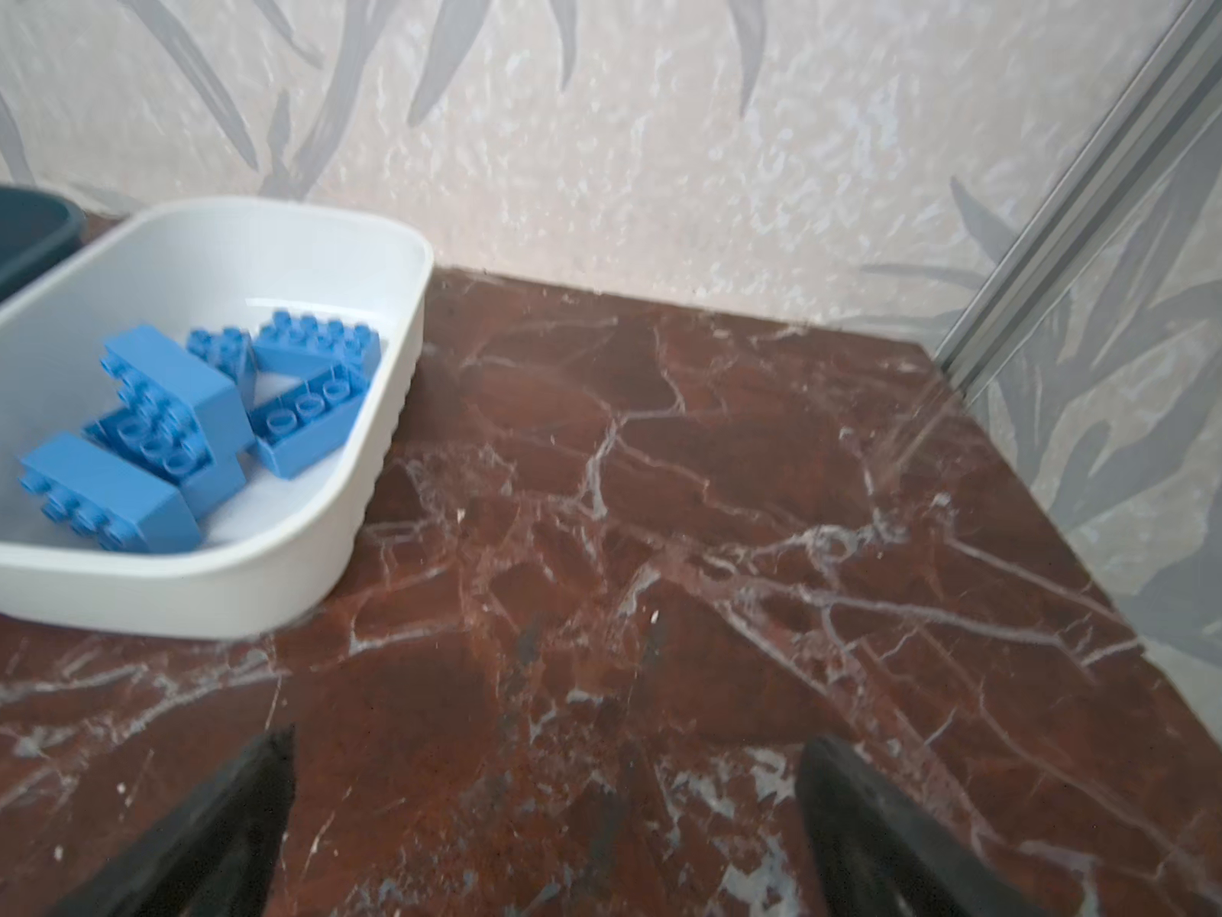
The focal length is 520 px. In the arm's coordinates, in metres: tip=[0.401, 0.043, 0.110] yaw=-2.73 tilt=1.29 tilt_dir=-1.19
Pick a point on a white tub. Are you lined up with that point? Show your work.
White tub: at (213, 262)
Where the gripper would land if lowered straight down: (497, 883)
Offset right in the image: about -0.191 m
Offset up in the image: about 0.278 m
Image right, in the arm's axes = (cos(yaw), sin(yaw)) = (cos(-2.73), sin(-2.73)) = (-0.916, -0.400)
Image up, in the arm's axes = (-sin(yaw), cos(yaw)) = (0.400, -0.916)
Move = offset right * image right + offset up * image up = -0.191 * (-0.916, -0.400) + 0.278 * (0.400, -0.916) = (0.286, -0.178) m
Goal = tip + move = (0.401, 0.043) + (0.286, -0.178) = (0.687, -0.135) m
Distance to move = sqrt(0.286^2 + (-0.178)^2) = 0.337 m
Lined up (within 0.02 m)? 0.337 >= 0.02, so no
